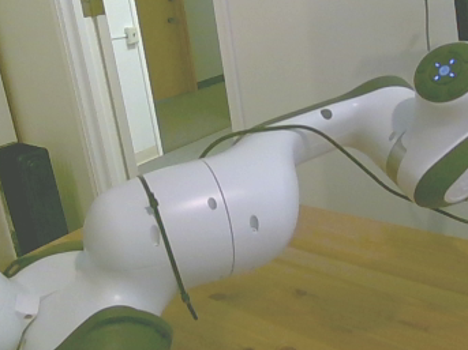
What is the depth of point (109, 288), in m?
0.41
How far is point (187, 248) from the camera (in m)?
0.42
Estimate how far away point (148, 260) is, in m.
0.41
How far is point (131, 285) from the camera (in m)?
0.41
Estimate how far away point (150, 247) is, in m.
0.41
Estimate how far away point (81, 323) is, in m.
0.39
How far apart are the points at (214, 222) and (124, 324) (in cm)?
9.9
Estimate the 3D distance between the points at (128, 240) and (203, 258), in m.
0.06
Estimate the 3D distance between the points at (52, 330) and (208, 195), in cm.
15.2
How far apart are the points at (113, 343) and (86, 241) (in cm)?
8.4
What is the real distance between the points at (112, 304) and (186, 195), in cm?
9.8
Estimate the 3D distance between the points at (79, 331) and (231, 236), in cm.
13.0
